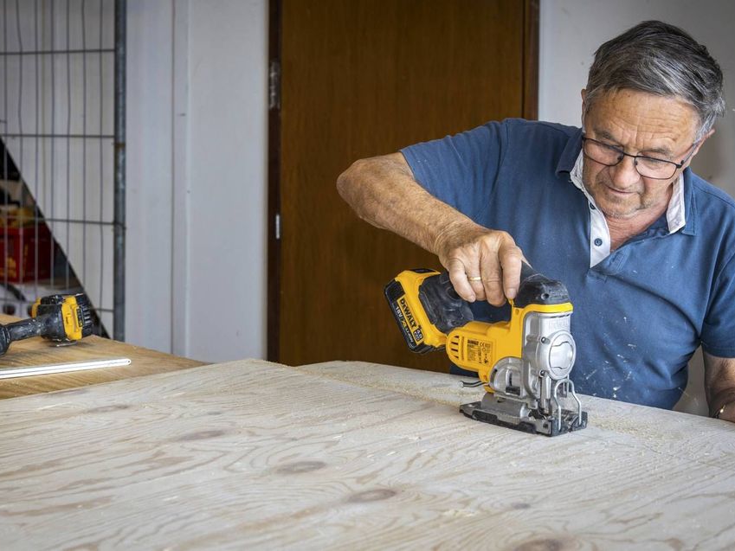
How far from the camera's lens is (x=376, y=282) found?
3875 mm

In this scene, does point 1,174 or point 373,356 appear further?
point 1,174

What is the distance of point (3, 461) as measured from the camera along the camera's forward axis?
1308 millimetres

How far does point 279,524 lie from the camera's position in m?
1.08

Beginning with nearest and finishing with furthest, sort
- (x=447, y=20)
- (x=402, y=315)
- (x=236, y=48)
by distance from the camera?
(x=402, y=315) → (x=447, y=20) → (x=236, y=48)

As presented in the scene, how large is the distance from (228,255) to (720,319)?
284cm

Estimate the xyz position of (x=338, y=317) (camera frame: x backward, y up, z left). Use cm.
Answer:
(-404, -20, 13)

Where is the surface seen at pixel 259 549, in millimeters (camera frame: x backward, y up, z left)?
(-1008, -319, 126)

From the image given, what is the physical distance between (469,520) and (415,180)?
1096mm

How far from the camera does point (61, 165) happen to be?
15.3 feet

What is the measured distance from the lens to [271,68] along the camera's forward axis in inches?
162

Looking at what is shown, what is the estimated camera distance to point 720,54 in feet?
10.1

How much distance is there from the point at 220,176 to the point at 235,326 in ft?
2.51

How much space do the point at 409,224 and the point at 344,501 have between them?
0.85m

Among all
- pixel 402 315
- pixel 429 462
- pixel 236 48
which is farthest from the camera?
pixel 236 48

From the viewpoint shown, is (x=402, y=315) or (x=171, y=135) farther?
(x=171, y=135)

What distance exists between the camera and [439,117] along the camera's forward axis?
3.56 m

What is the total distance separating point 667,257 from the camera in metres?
1.97

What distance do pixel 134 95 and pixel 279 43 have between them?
0.88 metres

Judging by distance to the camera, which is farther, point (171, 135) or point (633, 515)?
point (171, 135)

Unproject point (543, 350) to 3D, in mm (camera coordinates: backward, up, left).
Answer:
(-1468, -128, -299)

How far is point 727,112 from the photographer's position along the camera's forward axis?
10.1 feet

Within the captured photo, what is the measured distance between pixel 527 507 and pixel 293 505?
31 cm
